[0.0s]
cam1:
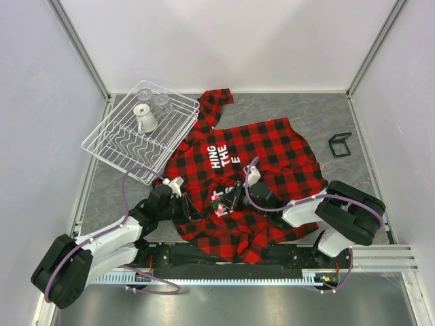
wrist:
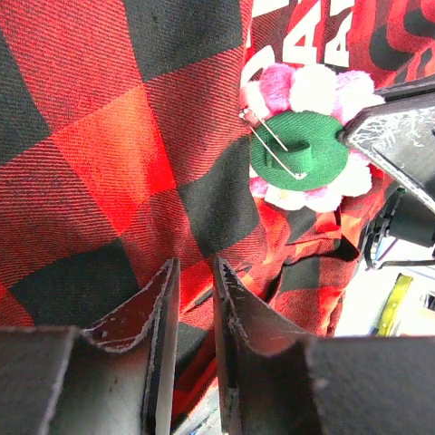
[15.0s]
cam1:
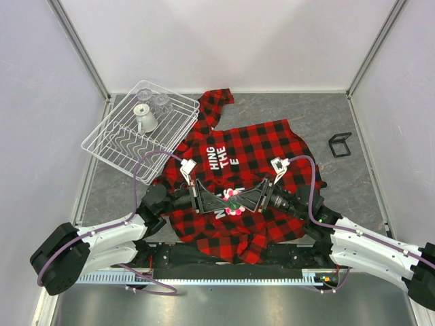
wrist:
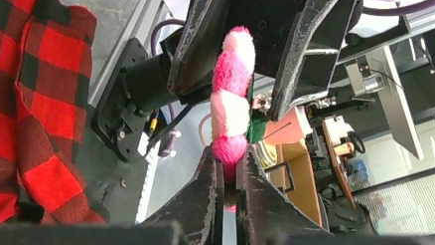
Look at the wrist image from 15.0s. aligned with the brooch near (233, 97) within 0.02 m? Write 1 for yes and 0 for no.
0
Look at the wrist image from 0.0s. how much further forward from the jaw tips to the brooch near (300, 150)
0.028 m
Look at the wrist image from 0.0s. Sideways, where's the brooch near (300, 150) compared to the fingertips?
right 0.041 m
